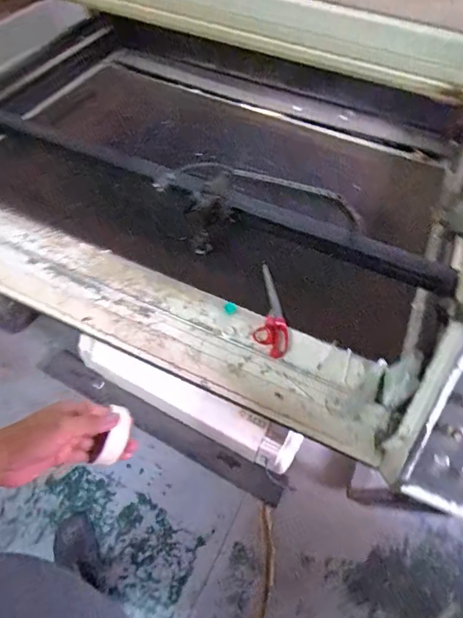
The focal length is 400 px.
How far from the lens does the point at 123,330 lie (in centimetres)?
81.9

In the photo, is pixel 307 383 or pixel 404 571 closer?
pixel 307 383

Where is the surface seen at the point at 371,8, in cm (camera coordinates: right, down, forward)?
(33.6, -71.8, 95.5)

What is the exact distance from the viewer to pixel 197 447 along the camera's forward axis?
1534 mm

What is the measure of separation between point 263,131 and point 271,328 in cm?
87.5

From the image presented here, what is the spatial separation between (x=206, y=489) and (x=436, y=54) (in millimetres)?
1551

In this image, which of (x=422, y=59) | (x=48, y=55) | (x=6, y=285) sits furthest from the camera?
(x=48, y=55)

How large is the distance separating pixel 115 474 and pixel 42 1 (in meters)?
1.538

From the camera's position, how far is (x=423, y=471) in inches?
22.67

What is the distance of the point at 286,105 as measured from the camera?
1.346m

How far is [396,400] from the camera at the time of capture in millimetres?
713

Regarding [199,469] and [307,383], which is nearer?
[307,383]

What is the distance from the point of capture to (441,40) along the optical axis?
105.0 cm

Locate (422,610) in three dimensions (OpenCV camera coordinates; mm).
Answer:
(646, 1018, 1348)

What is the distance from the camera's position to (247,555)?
136.6 centimetres

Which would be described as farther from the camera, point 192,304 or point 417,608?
point 417,608

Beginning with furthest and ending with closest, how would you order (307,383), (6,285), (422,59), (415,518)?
(415,518)
(422,59)
(6,285)
(307,383)

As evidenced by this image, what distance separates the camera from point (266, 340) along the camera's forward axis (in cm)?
80.0

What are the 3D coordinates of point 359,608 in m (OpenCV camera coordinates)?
(0.441, 1.028, 1.372)

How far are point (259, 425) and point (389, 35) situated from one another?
1165 mm

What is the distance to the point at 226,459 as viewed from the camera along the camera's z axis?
4.947 ft

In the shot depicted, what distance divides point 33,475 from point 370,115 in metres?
1.321

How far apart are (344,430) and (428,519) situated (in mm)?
1081
